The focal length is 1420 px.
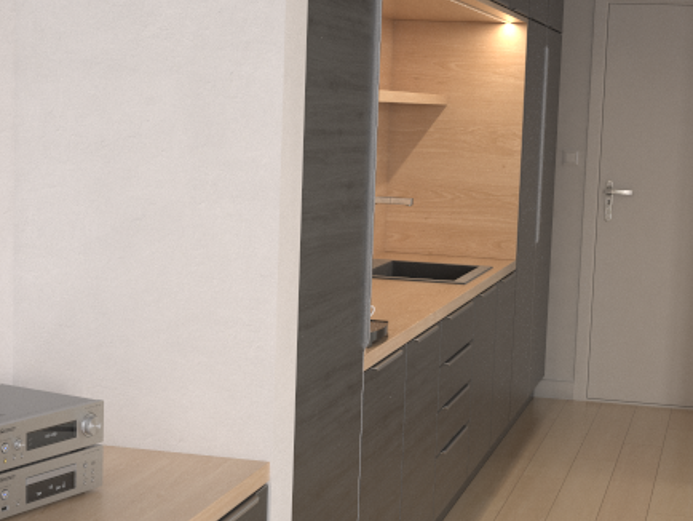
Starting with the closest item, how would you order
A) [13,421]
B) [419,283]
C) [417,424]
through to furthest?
1. [13,421]
2. [417,424]
3. [419,283]

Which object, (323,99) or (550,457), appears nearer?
(323,99)

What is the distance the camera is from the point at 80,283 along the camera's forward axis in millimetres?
3064

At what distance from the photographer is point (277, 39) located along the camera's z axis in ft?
9.49

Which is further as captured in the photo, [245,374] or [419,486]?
[419,486]

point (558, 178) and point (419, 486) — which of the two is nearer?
point (419, 486)

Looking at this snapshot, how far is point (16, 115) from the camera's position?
10.1 ft

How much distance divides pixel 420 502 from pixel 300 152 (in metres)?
1.82

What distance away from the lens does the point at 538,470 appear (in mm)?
5931

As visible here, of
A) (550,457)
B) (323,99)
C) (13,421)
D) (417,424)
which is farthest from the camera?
(550,457)

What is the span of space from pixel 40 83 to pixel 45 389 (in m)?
0.66

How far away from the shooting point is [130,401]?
10.0ft

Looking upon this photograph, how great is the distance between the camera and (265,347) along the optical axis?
117 inches

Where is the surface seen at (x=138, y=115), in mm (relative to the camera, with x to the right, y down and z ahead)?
(-436, -303, 2992)

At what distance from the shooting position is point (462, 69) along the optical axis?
617cm

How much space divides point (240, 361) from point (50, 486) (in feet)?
1.74

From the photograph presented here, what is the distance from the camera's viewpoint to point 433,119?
623 cm

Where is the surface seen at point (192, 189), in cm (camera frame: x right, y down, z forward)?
(-32, -15, 298)

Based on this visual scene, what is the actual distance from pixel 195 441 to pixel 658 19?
4.78 m

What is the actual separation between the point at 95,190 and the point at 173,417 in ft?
1.67

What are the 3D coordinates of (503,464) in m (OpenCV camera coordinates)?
(0.67, 0.87, 6.02)

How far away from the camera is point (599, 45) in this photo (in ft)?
23.6

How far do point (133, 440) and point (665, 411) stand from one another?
4.64 meters
